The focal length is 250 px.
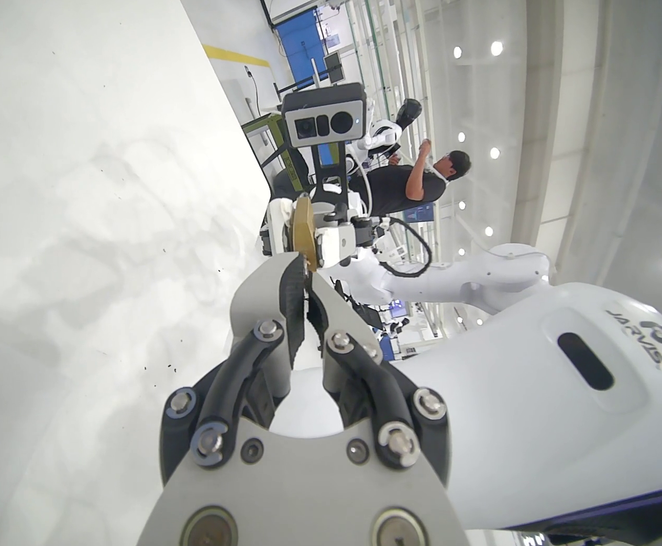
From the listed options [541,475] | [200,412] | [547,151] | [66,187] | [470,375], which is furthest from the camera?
[547,151]

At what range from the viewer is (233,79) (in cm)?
245.1

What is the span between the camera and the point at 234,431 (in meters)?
0.06

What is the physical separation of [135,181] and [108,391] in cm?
20.5

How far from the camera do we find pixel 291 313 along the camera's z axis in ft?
0.35

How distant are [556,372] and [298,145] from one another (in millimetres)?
352

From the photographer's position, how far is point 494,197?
175.34 inches

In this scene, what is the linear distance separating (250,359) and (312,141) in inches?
7.63

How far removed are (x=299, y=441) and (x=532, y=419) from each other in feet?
1.03

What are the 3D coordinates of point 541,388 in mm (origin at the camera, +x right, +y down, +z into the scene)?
(227, 124, 269)

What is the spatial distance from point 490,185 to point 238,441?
214.48 inches

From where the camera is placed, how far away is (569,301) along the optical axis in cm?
31.4

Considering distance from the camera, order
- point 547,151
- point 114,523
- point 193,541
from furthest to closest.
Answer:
point 547,151, point 114,523, point 193,541

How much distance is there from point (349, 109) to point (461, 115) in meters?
5.57

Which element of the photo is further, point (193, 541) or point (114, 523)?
point (114, 523)

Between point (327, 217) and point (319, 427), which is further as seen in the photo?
point (319, 427)

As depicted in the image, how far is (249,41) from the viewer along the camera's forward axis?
3201mm

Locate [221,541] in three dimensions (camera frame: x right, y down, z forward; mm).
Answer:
(-20, 51, 42)

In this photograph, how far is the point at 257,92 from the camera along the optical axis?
10.024ft

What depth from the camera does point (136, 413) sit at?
0.19m

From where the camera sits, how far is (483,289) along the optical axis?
50.3cm

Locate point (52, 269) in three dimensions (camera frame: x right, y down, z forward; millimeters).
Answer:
(-196, -3, 152)

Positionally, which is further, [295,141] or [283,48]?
[283,48]
